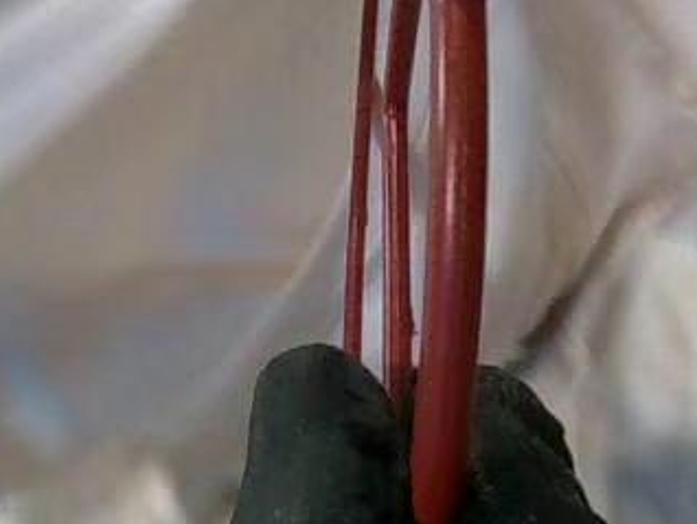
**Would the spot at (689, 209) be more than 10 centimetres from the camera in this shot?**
Yes

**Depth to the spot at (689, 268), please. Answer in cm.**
24.7 centimetres

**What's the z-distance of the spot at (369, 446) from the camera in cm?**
6.9 centimetres

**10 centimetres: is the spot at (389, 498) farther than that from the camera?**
No

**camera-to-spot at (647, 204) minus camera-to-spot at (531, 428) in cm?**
20.5 centimetres

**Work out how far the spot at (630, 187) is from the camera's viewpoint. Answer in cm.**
29.0 centimetres

